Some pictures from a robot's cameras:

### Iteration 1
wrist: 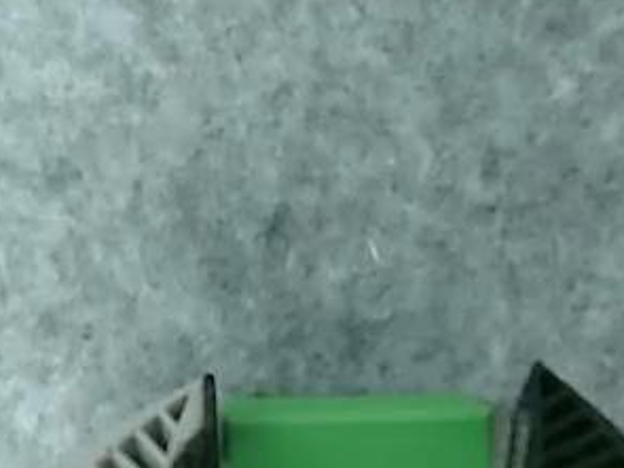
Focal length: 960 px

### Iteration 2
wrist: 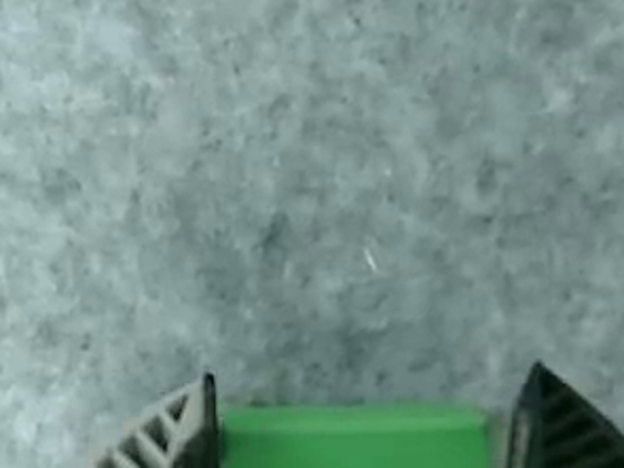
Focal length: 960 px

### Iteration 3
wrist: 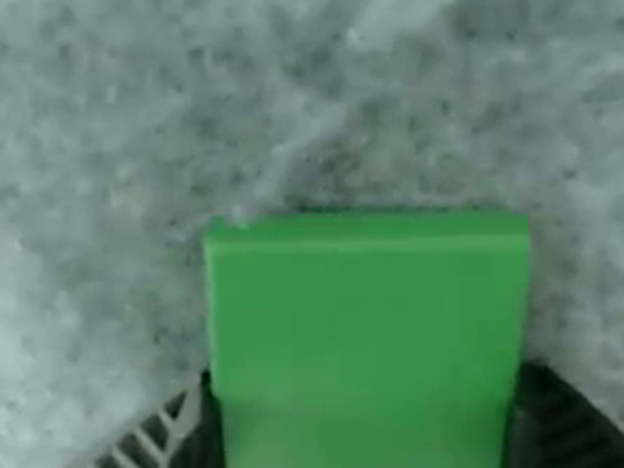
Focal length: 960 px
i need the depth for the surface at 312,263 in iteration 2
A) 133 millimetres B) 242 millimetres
A

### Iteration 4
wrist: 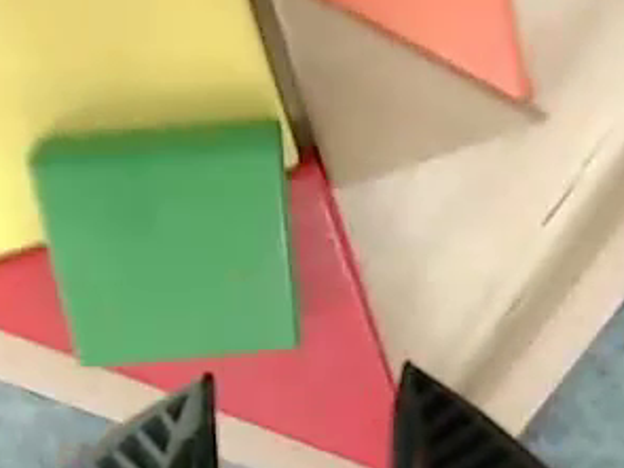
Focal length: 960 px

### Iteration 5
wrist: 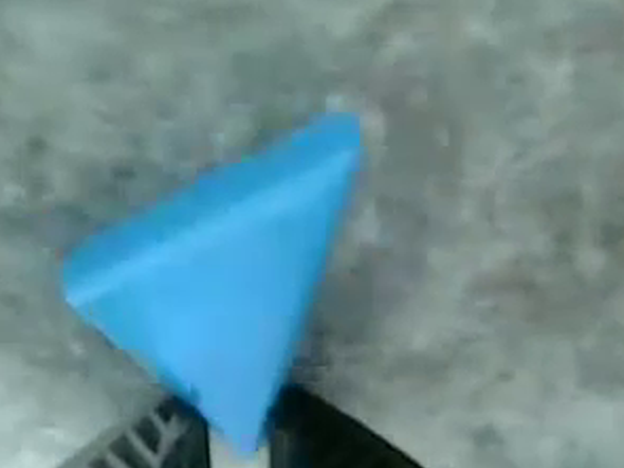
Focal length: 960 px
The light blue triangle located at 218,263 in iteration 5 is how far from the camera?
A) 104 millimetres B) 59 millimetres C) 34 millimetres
A
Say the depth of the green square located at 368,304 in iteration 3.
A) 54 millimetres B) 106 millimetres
B
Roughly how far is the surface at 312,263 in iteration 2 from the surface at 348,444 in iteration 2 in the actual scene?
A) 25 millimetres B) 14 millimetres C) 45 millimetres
A
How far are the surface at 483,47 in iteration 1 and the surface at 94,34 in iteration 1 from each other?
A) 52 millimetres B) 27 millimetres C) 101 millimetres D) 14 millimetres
A
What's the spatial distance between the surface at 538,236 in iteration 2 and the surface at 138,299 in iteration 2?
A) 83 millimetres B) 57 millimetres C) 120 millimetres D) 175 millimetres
B
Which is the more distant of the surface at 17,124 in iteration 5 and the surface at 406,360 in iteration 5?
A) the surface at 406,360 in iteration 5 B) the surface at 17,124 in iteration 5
A
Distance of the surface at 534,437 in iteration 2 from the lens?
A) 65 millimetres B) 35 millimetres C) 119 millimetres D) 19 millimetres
C
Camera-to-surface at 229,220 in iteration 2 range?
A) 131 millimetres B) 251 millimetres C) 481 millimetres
A
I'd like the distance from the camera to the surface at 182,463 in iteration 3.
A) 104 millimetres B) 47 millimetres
A
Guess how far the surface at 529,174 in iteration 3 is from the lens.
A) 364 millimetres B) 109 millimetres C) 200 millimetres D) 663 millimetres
B
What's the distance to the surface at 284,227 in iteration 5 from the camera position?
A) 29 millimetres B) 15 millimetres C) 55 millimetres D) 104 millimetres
D
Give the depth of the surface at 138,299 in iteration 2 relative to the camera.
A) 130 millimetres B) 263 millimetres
A
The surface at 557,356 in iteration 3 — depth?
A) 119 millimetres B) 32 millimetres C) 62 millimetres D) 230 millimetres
A
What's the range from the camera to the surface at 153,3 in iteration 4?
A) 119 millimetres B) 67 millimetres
A
